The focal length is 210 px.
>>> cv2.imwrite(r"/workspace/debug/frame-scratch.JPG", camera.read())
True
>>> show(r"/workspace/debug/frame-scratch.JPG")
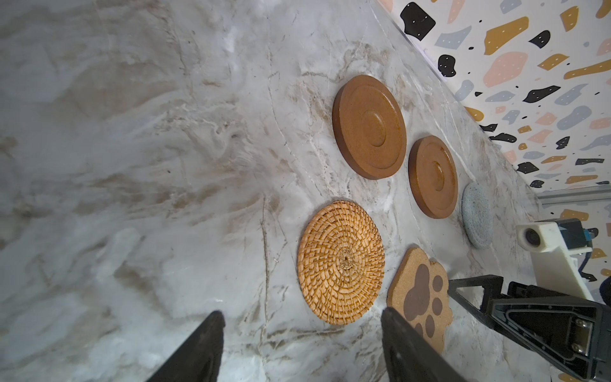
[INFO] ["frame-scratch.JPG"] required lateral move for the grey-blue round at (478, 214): right
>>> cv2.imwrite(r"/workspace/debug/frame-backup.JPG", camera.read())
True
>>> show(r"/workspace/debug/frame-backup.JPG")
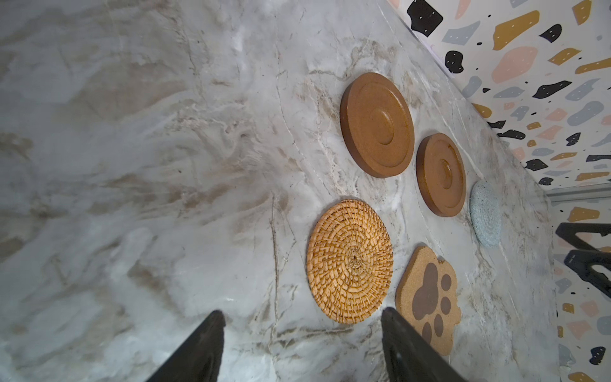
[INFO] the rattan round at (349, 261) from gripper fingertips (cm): 11.3
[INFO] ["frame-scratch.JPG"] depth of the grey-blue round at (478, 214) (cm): 36.1
